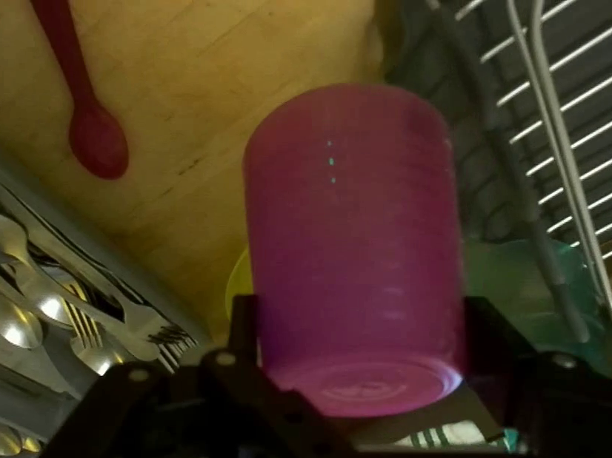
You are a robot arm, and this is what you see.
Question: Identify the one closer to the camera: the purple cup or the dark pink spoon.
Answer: The purple cup.

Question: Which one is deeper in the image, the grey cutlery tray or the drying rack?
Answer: The grey cutlery tray.

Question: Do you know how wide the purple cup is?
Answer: Approximately 61 millimeters.

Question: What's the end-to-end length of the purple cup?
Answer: Approximately 96 millimeters.

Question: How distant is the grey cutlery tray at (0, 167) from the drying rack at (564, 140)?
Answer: Approximately 276 millimeters.

